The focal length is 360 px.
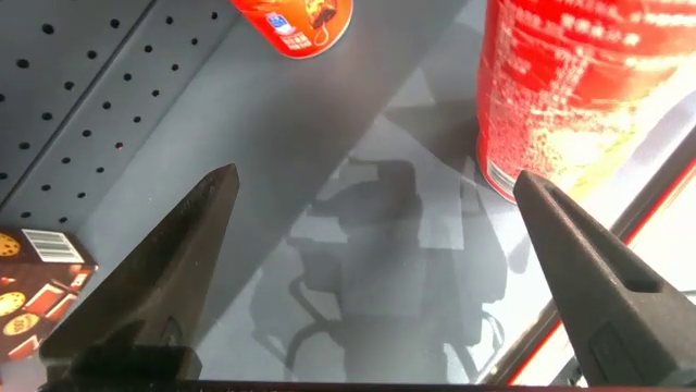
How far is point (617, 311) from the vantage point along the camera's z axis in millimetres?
77

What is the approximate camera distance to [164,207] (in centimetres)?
26.2

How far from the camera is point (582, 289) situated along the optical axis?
8.9 cm

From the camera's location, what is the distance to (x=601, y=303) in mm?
82

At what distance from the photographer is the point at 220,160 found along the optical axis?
0.257 m

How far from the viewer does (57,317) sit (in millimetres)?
268
